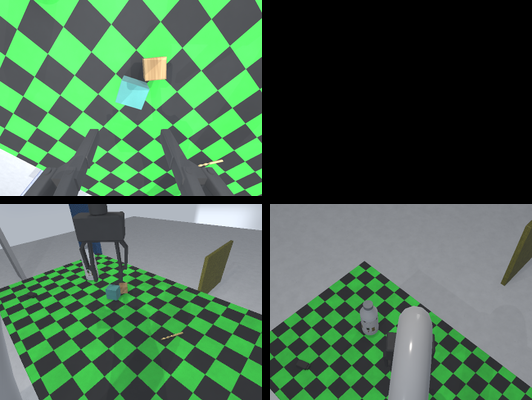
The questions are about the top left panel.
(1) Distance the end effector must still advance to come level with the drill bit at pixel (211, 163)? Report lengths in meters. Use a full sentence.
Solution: In the pointing direction, the distance still to close between the jaws and the drill bit at pixel (211, 163) is 0.069 m.
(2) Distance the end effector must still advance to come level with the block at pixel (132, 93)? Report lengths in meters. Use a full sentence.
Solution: In the pointing direction, the distance still to close between the jaws and the block at pixel (132, 93) is 0.043 m.
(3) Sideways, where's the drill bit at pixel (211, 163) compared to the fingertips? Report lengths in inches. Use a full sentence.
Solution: The lateral move that lines the hand up with the drill bit at pixel (211, 163) is 7.3 in right.
